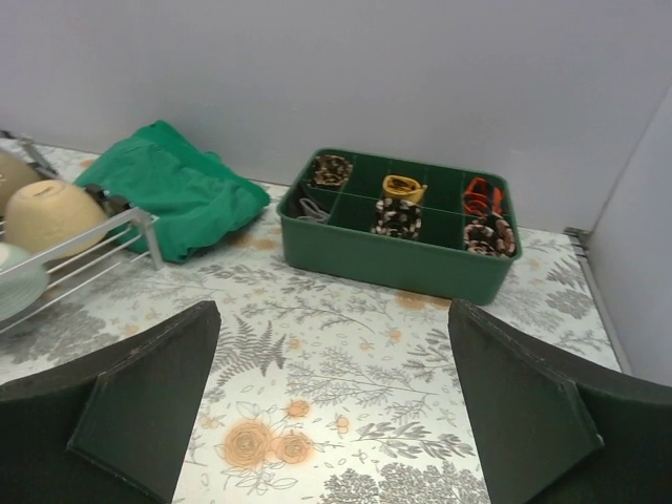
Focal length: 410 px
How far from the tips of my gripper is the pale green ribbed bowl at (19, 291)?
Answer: roughly 40.2 cm
